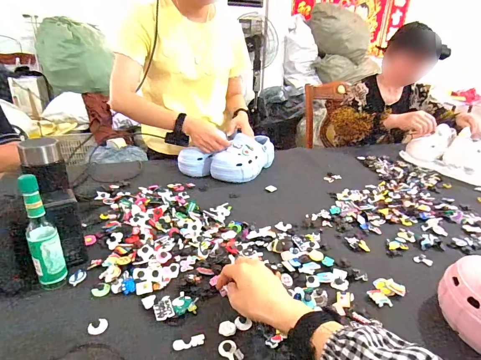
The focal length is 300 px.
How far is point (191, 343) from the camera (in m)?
0.406
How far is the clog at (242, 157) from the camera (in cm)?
92.0
